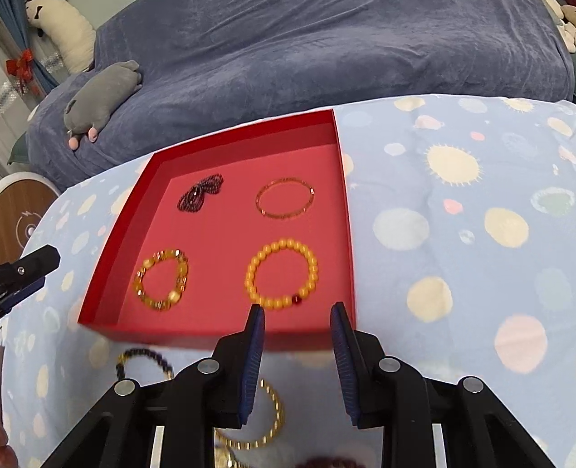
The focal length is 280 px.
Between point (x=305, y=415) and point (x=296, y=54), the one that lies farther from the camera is point (x=296, y=54).
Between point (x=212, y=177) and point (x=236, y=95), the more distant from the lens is point (x=236, y=95).
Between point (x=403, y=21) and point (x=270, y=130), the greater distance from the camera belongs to point (x=403, y=21).
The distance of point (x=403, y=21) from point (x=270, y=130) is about 90.4 centimetres.
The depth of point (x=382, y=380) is 6.5 centimetres.
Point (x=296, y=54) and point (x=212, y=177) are 62.8 centimetres apart.
